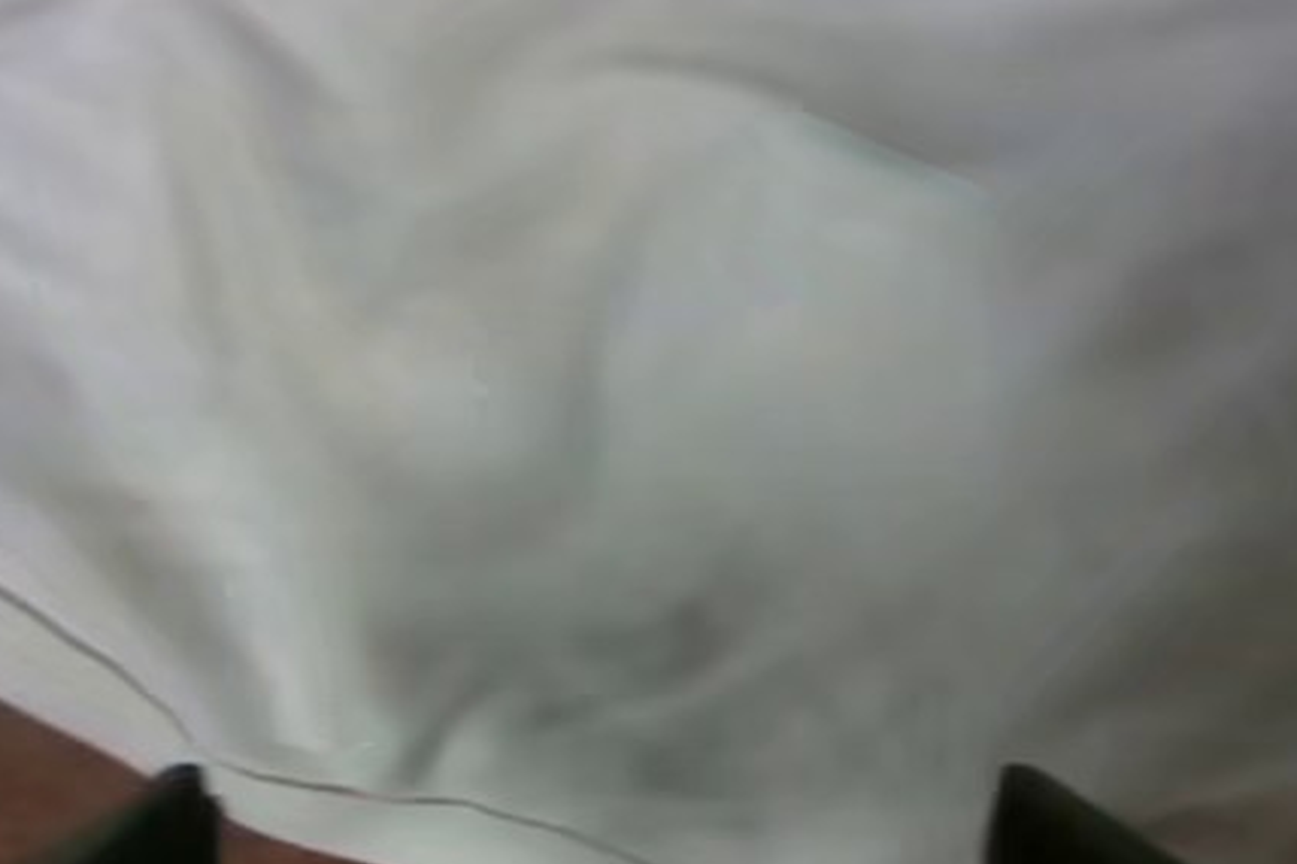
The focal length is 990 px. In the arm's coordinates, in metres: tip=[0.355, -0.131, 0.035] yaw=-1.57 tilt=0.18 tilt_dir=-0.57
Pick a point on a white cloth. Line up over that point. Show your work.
White cloth: pixel (613, 386)
Spot straight below the gripper: (572, 603)
Error right in the picture ≈ 0.006 m
Error up in the picture ≈ 0.032 m
Picture right, in the arm's axes = (cos(yaw), sin(yaw)) = (cos(-1.57), sin(-1.57)) = (0.001, -1.000)
Picture up, in the arm's axes = (-sin(yaw), cos(yaw)) = (1.000, 0.001)
Move = error right * picture right + error up * picture up = 0.006 * (0.001, -1.000) + 0.032 * (1.000, 0.001) = (0.032, -0.006) m
New position = tip + move = (0.355, -0.131) + (0.032, -0.006) = (0.387, -0.137) m
Length of the move = sqrt(0.032^2 + (-0.006)^2) = 0.033 m
Lined up before the move (within 0.02 m)? 0.033 >= 0.02, so no
